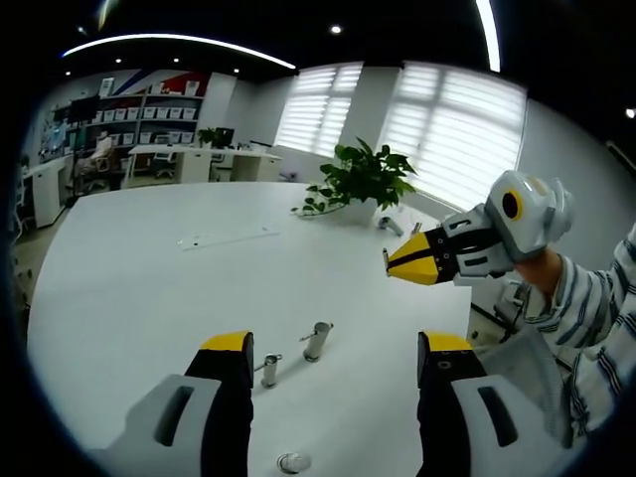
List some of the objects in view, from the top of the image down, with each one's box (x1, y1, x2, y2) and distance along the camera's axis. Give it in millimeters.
1. white window blind: [275, 64, 362, 156], 3208 mm
2. white window blind: [382, 64, 526, 210], 1891 mm
3. white storage box: [185, 80, 200, 96], 2910 mm
4. white storage box: [170, 107, 183, 119], 2973 mm
5. white storage box: [169, 131, 181, 144], 3235 mm
6. green potted plant: [292, 138, 415, 224], 816 mm
7. white desk: [123, 144, 280, 189], 2185 mm
8. small metal cylinder: [301, 322, 333, 363], 258 mm

